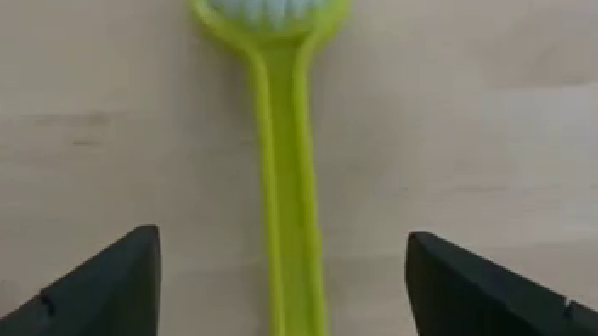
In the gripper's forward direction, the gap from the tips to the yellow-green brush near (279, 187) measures 2 inches.
